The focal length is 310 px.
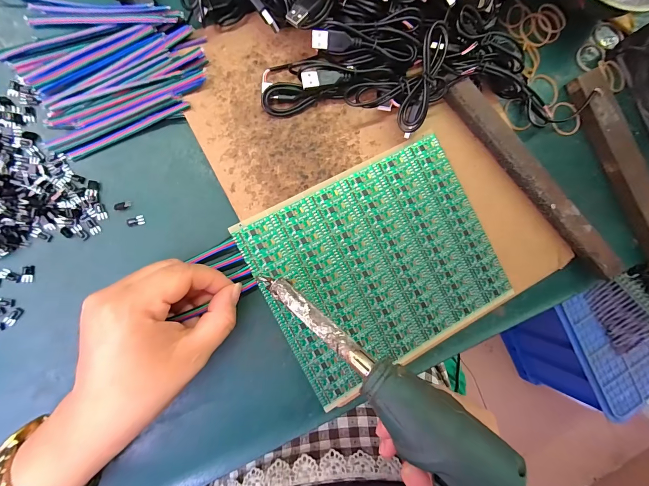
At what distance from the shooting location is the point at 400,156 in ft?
0.876

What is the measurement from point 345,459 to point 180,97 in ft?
1.108

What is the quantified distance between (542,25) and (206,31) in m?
0.317

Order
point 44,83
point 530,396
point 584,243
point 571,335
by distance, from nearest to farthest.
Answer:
point 44,83 < point 584,243 < point 571,335 < point 530,396

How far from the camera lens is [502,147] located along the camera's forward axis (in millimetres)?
267

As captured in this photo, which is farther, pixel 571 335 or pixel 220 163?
pixel 571 335

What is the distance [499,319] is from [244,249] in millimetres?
236

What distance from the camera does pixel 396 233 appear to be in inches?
10.35

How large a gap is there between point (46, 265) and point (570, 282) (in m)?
0.446

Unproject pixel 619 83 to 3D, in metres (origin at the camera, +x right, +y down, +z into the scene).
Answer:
(0.304, -0.164, 0.310)

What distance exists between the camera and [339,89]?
0.247 m

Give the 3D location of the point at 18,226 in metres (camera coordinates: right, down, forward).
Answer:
(-0.218, -0.012, 0.224)

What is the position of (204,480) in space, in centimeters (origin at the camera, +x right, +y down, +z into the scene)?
(-9.2, 18.2, 24.0)

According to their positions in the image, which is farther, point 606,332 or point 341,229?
point 606,332

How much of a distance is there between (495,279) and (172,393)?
0.872ft

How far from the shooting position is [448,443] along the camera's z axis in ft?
0.515

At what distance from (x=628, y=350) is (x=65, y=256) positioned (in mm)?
1187

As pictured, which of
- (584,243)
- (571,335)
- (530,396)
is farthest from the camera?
(530,396)

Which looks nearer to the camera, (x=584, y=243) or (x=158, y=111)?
(x=158, y=111)

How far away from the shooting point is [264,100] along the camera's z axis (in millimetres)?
247

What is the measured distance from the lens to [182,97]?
0.791 ft

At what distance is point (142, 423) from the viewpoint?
184mm

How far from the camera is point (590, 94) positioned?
0.286m
